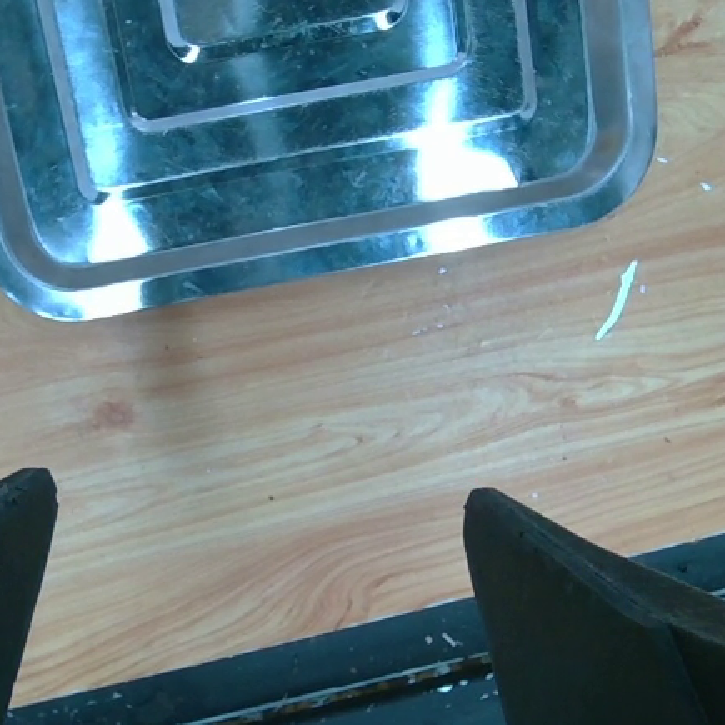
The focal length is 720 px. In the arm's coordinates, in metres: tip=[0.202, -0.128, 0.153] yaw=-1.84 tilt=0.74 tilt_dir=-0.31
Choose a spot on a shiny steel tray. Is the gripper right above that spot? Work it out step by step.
Shiny steel tray: pixel (215, 144)
Going straight down, the gripper lands at: (249, 403)
Error right in the picture ≈ -0.015 m
Error up in the picture ≈ 0.100 m
Picture right, in the arm's axes = (cos(yaw), sin(yaw)) = (cos(-1.84), sin(-1.84)) = (-0.266, -0.964)
Picture up, in the arm's axes = (-sin(yaw), cos(yaw)) = (0.964, -0.266)
Move = error right × picture right + error up × picture up = -0.015 × (-0.266, -0.964) + 0.100 × (0.964, -0.266) = (0.100, -0.012) m
Target = tip + move = (0.202, -0.128) + (0.100, -0.012) = (0.302, -0.140) m
Distance to move = √(0.100² + (-0.012)²) = 0.101 m
Lined up (within 0.02 m)? 0.101 ≥ 0.02, so no
